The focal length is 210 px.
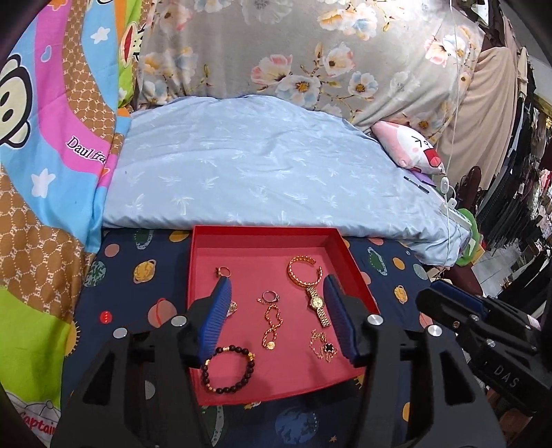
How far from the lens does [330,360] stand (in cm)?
23.3

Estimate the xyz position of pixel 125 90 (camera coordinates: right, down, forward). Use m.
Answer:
(-0.564, -0.503, 0.525)

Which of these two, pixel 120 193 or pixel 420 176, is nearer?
pixel 120 193

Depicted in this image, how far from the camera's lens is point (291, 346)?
242mm

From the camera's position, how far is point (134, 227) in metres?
0.33

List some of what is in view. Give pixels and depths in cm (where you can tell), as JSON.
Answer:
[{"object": "gold watch", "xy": [317, 303], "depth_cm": 29.1}, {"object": "dark bead bracelet", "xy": [227, 369]}, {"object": "pink plush toy", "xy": [410, 148], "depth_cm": 83.9}, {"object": "light blue pillow", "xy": [269, 165], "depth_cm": 51.4}, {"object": "red tray", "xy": [262, 237], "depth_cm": 34.2}, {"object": "dark pendant", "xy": [327, 348], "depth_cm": 24.4}]

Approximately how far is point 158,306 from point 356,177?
1.971 feet

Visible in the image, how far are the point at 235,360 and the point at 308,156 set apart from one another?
1.872ft

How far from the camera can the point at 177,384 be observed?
0.144ft

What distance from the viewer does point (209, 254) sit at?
0.33 meters

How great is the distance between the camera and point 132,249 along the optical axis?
0.967 feet

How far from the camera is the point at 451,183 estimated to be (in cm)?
97.9

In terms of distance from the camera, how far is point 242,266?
12.71 inches

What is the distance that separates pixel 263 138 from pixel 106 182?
0.49 metres

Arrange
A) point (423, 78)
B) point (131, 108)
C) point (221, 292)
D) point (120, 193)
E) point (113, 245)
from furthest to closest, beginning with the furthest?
point (423, 78), point (131, 108), point (120, 193), point (113, 245), point (221, 292)

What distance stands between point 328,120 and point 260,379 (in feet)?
3.63

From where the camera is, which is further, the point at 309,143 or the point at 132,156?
the point at 309,143

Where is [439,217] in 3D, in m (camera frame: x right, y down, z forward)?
(0.582, -0.021, 0.591)
